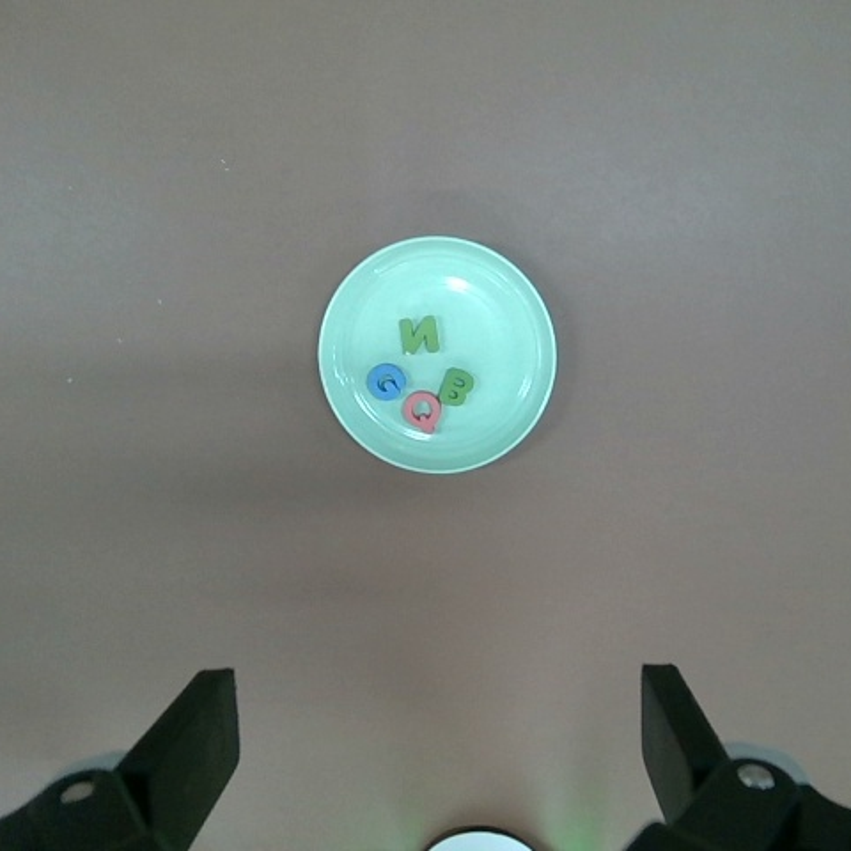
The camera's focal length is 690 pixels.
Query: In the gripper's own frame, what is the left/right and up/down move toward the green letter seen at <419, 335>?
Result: 0.041 metres to the left, then 0.089 metres up
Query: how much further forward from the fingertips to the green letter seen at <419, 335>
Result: 0.437 metres
